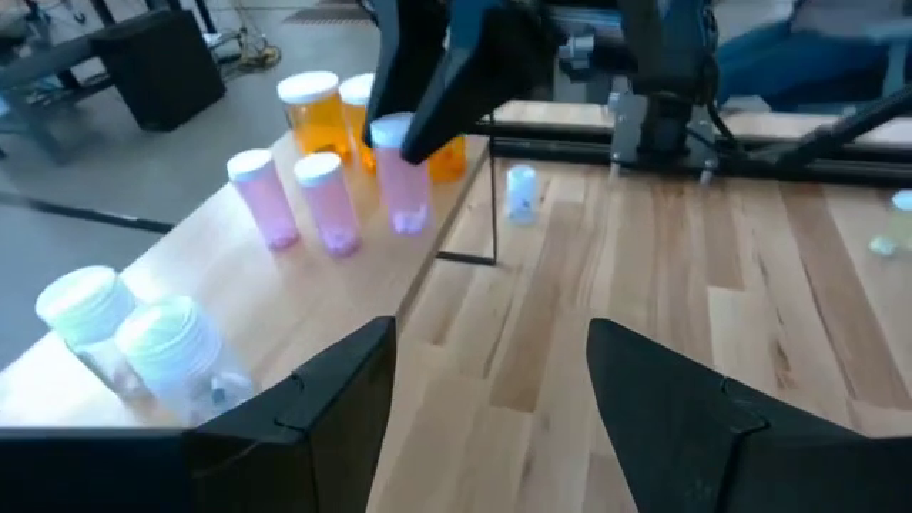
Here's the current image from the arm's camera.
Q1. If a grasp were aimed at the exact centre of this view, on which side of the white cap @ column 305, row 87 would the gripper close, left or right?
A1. right

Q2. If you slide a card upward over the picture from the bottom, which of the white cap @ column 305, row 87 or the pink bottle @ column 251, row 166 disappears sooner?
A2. the pink bottle

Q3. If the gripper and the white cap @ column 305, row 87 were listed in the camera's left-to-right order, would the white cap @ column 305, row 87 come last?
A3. no

